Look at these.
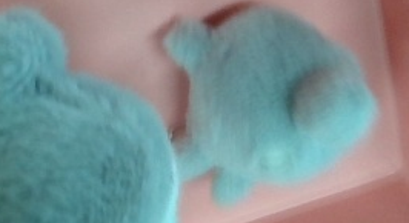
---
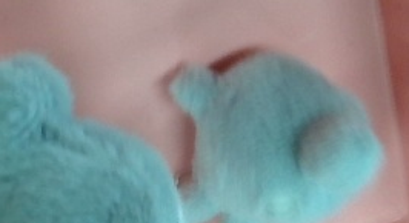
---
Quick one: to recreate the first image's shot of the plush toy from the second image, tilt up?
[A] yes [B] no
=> [B]
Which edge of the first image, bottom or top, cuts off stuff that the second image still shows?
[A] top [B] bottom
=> [A]
